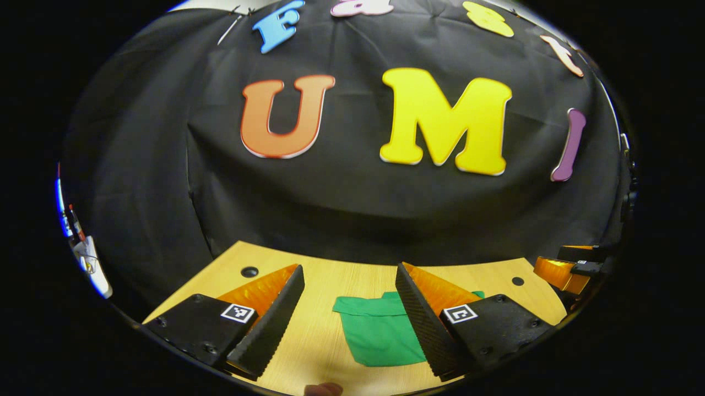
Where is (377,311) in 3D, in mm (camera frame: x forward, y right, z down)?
(325, 58, 286)

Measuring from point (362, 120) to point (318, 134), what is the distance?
0.11 metres

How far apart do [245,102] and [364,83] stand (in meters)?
0.33

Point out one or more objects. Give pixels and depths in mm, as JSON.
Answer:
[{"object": "light wooden table", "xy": [330, 275], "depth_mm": 450}, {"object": "green shirt", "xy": [380, 333], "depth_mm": 254}]

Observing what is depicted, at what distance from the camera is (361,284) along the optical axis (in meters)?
0.42

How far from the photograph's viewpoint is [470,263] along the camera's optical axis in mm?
487

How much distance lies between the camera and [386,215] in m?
0.45

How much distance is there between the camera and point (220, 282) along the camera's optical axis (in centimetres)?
33.6

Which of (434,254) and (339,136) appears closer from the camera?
(339,136)

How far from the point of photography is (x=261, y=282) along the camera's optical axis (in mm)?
95

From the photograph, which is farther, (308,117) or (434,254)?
(434,254)

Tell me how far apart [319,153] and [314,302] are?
1.333 feet

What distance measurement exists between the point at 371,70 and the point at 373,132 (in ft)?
0.62

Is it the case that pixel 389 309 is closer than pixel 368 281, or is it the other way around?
pixel 389 309

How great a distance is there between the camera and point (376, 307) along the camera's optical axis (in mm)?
339

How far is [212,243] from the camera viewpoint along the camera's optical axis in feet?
1.75

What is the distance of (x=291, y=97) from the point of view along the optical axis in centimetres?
34.9

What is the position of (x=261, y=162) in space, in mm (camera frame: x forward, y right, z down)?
(417, -240, -115)
